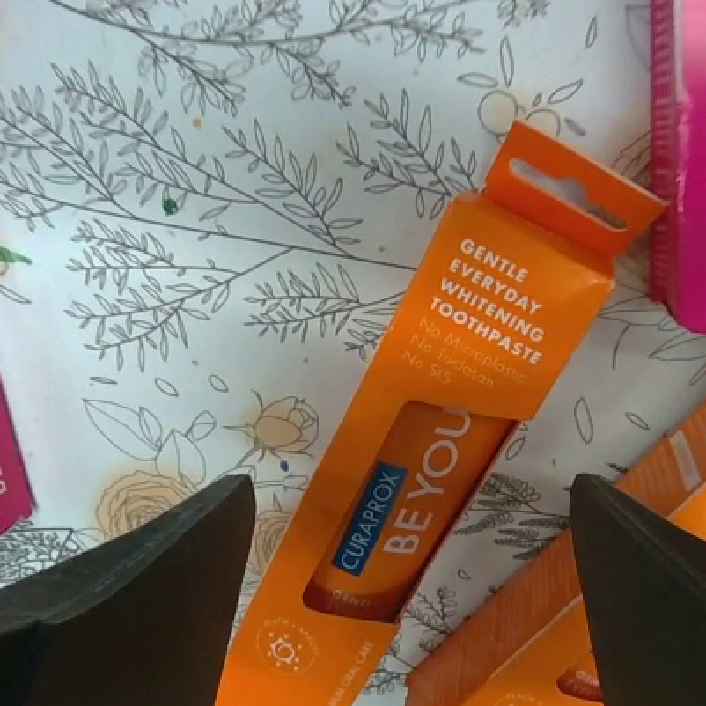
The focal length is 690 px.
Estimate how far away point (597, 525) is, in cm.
12.7
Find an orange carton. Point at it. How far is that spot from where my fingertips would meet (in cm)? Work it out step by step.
Where the fingertips would meet: at (409, 491), depth: about 14.9 cm
Orange carton: at (511, 284), depth: about 13.7 cm
Ahead = object depth - fingertip depth = 13.7 - 14.9 = -1.2 cm
Right of the fingertips: about 2.0 cm
Down from the fingertips: about -4.2 cm
Straight-line distance = sqrt(ahead^2 + right^2 + down^2) = sqrt((-1.2)^2 + 2.0^2 + (-4.2)^2) = 4.8 cm
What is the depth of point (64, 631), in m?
0.070
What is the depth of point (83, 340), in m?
0.192
